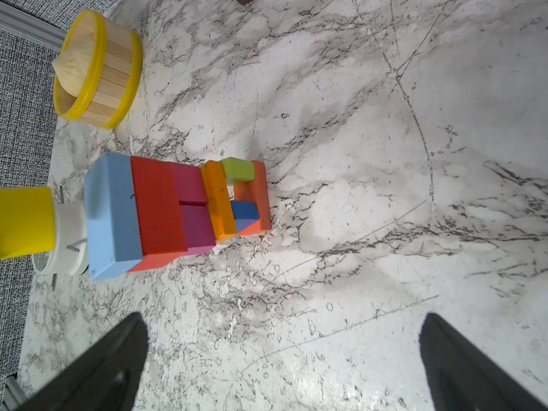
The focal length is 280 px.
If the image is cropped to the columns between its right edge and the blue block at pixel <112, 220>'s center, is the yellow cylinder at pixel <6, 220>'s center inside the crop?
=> no
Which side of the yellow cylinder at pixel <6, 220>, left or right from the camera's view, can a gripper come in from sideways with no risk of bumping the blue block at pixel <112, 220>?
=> left
